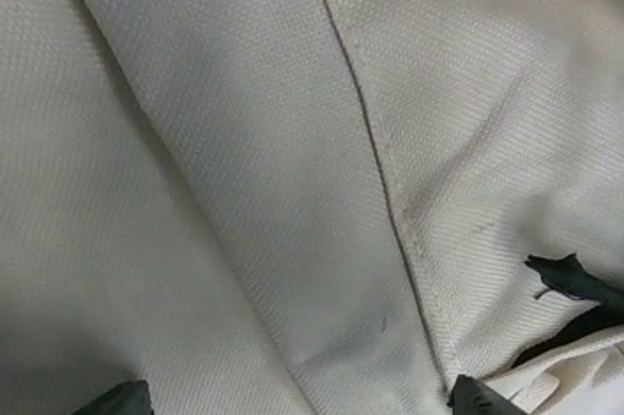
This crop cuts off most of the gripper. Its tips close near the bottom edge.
1. How far does the bag at column 262, row 149 lie from the point of view of this shot (centimetres)? Just the number.
12.2
2. distance left right from fingers to the bag at column 262, row 149 (centimetres)? Just the number. Use signs: + is right.
-0.7
